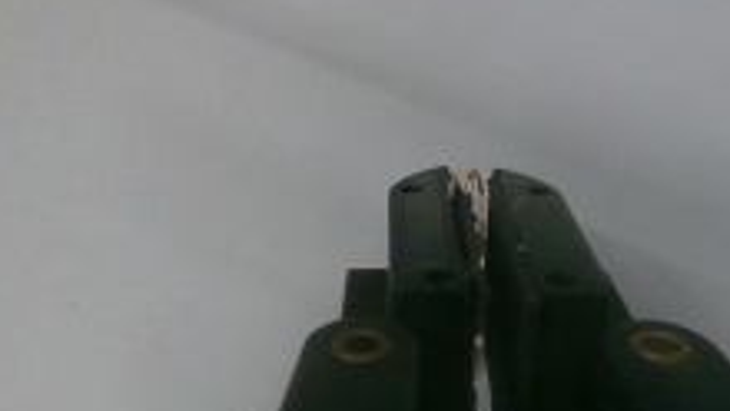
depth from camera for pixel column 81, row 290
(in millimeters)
146 mm.
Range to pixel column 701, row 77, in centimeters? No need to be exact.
15 cm.
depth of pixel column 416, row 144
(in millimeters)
149 mm.
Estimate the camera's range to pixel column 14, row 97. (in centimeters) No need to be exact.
17 cm.
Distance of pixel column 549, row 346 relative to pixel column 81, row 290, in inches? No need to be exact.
4 in.
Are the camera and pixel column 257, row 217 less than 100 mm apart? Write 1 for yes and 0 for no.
0
